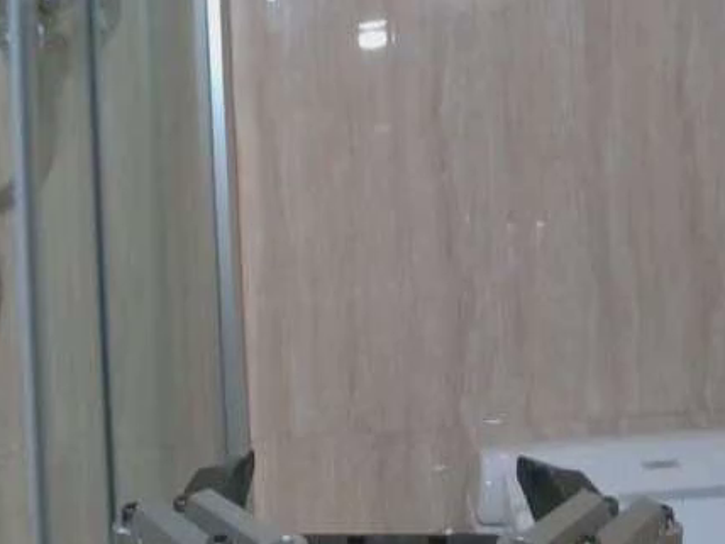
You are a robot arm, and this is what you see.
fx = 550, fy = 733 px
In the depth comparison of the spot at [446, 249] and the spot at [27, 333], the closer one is the spot at [27, 333].
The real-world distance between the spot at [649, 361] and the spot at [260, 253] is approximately 64.1 cm.
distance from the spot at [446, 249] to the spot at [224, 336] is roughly 36.6 cm
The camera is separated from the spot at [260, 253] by 91.6 cm.
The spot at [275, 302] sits 91.3 cm from the camera.
